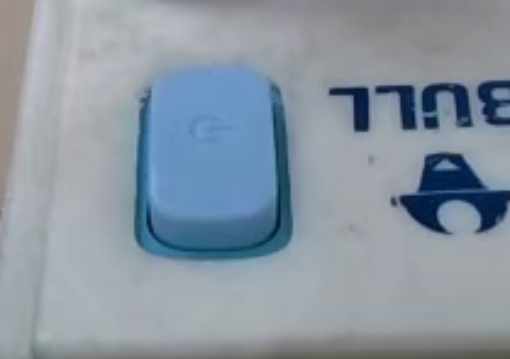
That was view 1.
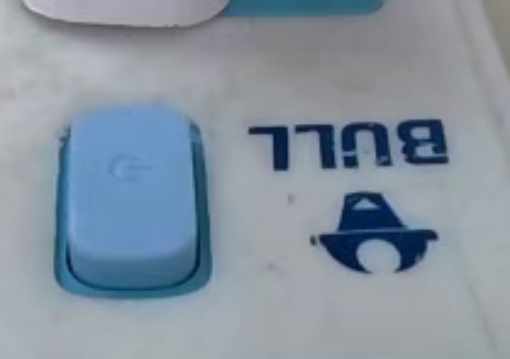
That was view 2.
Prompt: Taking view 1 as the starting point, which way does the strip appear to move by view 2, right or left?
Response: left

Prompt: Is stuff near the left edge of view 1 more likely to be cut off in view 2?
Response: yes

